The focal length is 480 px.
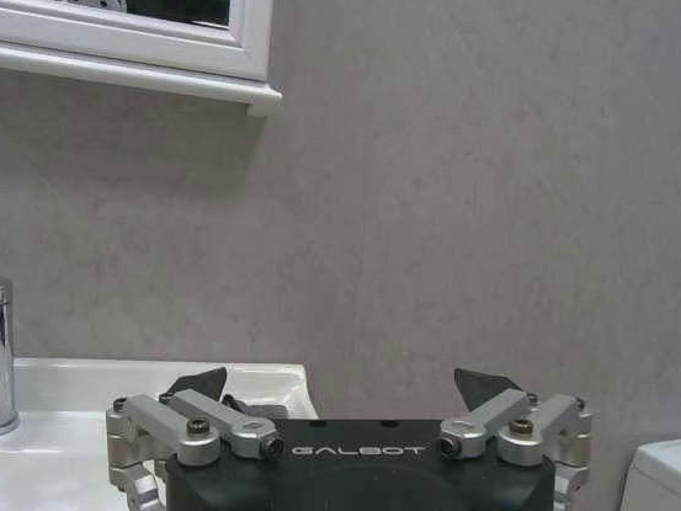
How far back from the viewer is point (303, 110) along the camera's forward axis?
69.9 cm

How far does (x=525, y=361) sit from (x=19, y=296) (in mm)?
810

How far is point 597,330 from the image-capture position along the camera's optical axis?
0.90 m

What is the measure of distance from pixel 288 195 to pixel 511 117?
38.6 cm

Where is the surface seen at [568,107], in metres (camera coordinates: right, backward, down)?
(0.377, -0.820, -0.245)

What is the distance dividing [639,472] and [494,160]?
0.67m

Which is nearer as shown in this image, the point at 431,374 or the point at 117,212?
the point at 117,212

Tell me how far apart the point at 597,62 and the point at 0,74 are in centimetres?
89.2

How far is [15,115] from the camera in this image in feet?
1.96

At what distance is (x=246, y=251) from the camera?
2.307 ft

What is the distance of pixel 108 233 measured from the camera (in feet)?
2.12

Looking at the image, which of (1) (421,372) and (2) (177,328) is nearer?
(2) (177,328)

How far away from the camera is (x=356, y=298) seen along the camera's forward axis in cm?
76.2

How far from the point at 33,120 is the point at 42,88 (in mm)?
42

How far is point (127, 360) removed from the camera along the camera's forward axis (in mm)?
674

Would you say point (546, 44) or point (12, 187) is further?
point (546, 44)

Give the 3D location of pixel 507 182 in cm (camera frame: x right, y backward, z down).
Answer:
(27.4, -80.8, -11.9)

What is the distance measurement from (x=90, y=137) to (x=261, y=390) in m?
0.42

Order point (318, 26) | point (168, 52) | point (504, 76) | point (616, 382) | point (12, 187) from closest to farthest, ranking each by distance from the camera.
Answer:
point (168, 52)
point (12, 187)
point (318, 26)
point (504, 76)
point (616, 382)

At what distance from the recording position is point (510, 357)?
85.6 cm

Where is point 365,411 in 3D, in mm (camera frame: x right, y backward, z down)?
(40, -795, 260)

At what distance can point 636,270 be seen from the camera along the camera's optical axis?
0.90 metres

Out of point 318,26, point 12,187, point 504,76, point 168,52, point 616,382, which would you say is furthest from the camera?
point 616,382
